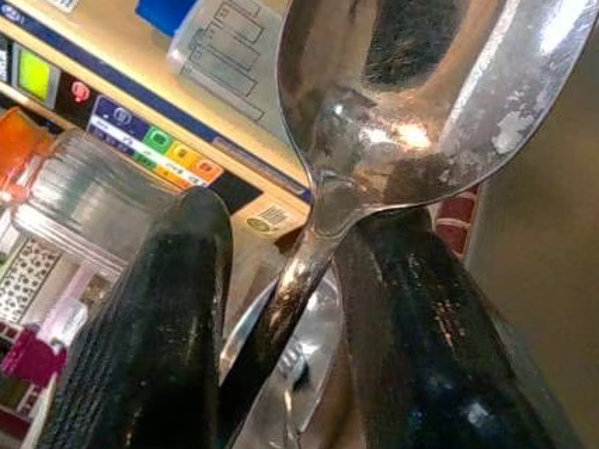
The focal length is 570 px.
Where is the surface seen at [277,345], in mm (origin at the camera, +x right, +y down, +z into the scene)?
(-4, 19, 91)

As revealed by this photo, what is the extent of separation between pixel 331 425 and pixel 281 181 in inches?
6.19

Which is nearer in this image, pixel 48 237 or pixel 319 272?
pixel 319 272

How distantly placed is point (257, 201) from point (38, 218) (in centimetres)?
16.4

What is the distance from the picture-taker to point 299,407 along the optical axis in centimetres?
32.8

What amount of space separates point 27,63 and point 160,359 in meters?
0.367

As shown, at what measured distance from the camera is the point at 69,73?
34.9 centimetres

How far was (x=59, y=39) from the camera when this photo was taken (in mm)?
320

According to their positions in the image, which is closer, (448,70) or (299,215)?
(448,70)

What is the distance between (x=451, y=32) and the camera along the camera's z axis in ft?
0.296

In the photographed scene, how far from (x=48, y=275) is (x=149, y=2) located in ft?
0.853

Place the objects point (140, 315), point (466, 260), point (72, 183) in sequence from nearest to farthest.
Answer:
1. point (140, 315)
2. point (466, 260)
3. point (72, 183)

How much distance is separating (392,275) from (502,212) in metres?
0.261

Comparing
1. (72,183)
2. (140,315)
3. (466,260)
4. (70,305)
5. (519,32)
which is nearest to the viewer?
(140,315)

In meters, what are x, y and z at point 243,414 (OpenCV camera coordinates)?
(-0.009, 0.029, 0.089)

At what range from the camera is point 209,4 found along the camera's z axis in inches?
11.03

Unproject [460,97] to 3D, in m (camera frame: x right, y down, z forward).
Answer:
(0.026, -0.021, 0.092)

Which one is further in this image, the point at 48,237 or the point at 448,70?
the point at 48,237

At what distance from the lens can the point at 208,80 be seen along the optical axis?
296mm

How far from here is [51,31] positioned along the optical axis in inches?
12.42

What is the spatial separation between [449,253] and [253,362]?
0.034 meters

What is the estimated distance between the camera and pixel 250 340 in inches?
3.60

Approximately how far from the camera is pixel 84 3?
0.309 metres
